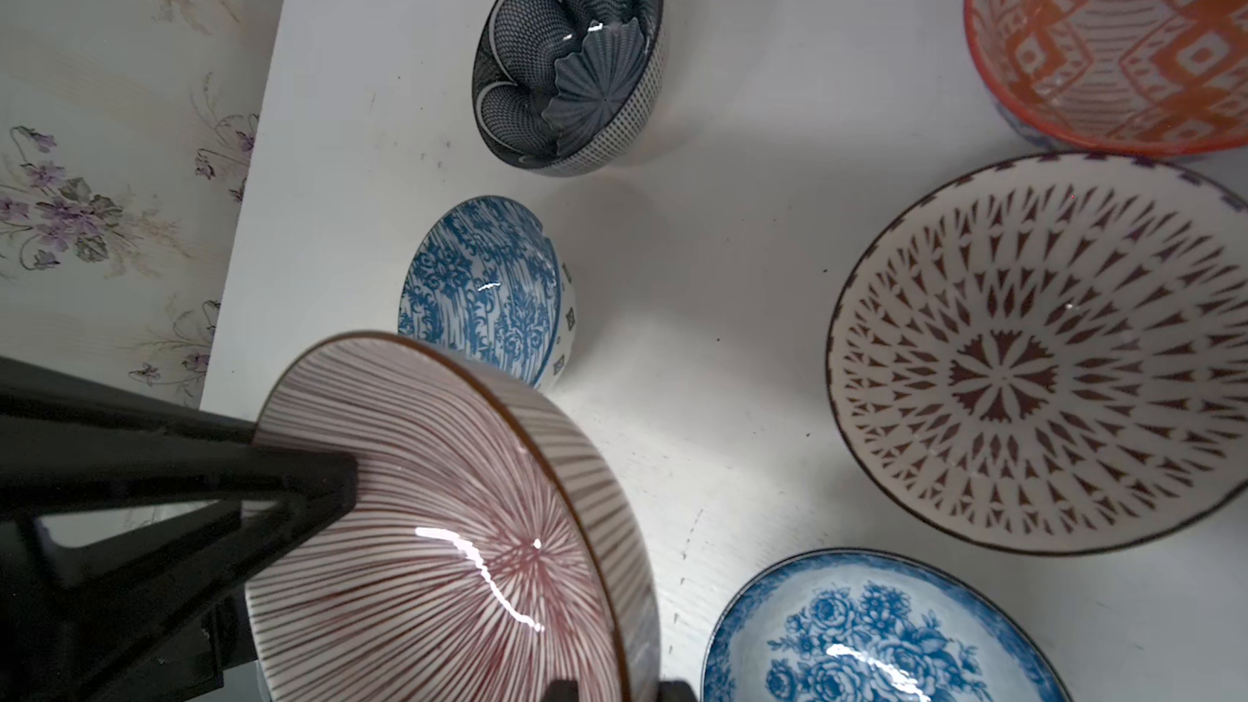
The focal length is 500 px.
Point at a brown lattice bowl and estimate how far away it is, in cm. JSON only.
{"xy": [1064, 358], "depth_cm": 17.8}
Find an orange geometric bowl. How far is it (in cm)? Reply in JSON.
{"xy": [1141, 56], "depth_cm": 17.8}
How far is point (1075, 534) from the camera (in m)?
0.147
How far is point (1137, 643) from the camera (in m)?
0.176
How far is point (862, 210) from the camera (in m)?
0.224
